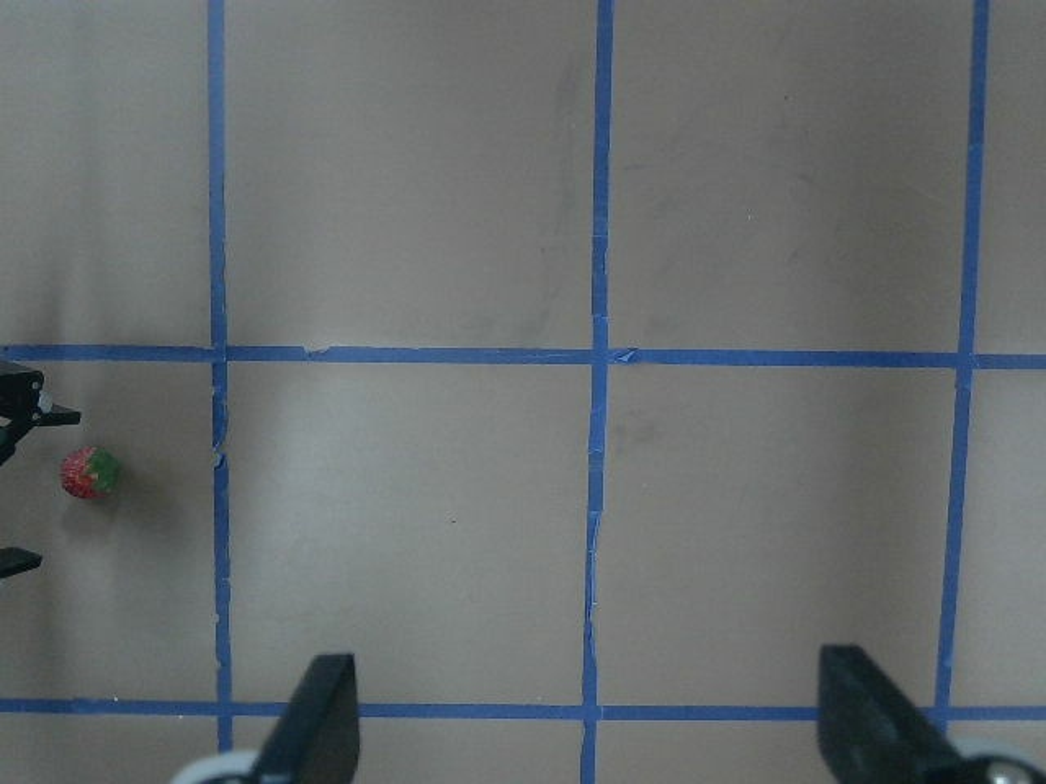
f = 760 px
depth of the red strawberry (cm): 46.2
